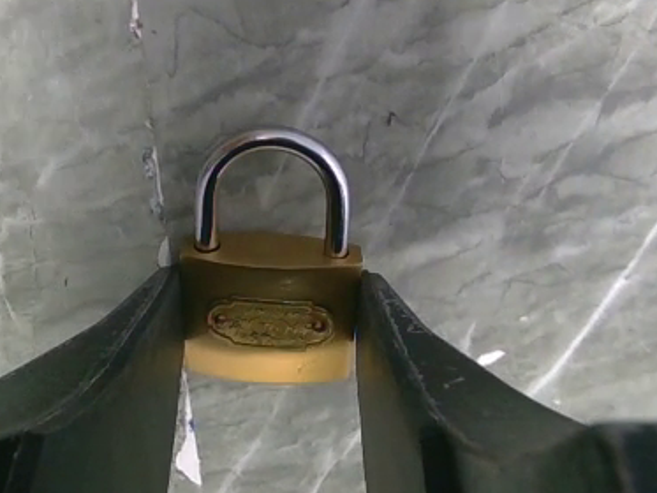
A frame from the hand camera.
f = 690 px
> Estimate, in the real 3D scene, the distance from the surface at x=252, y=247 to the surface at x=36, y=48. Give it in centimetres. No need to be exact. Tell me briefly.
Around 6 centimetres, point to point.
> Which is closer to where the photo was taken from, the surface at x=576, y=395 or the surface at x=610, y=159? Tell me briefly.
Should be the surface at x=610, y=159.
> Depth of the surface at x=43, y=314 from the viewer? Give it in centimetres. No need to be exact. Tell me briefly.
15 centimetres from the camera.
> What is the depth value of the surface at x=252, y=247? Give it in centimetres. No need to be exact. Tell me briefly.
Roughly 14 centimetres from the viewpoint.
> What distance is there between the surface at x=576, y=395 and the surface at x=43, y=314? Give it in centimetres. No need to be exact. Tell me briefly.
The distance is about 16 centimetres.
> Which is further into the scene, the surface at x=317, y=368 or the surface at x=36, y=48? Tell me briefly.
The surface at x=317, y=368 is the more distant one.
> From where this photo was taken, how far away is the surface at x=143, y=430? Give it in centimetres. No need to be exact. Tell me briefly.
Maybe 10 centimetres.
